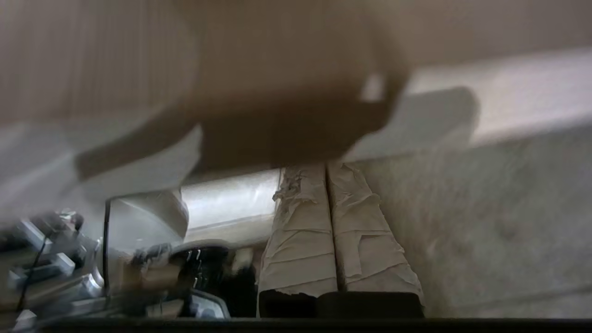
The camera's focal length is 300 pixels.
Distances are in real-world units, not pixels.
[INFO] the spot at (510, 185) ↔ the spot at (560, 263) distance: 7.8 cm
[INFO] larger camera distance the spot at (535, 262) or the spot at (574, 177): The spot at (535, 262)
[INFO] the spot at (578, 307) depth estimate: 25.4 cm
